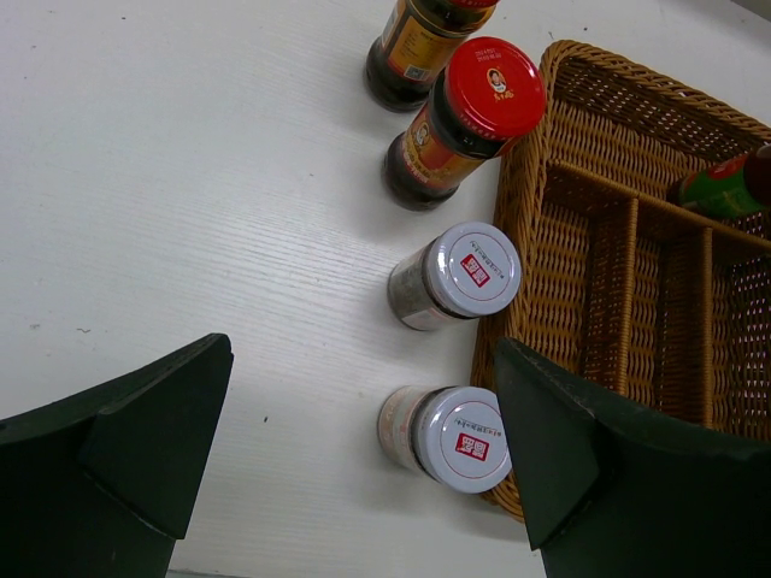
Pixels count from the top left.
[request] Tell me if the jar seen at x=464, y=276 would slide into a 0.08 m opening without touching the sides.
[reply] Yes
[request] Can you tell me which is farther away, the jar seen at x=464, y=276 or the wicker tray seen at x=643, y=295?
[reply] wicker tray
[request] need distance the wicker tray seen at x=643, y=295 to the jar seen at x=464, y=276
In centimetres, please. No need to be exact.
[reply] 25
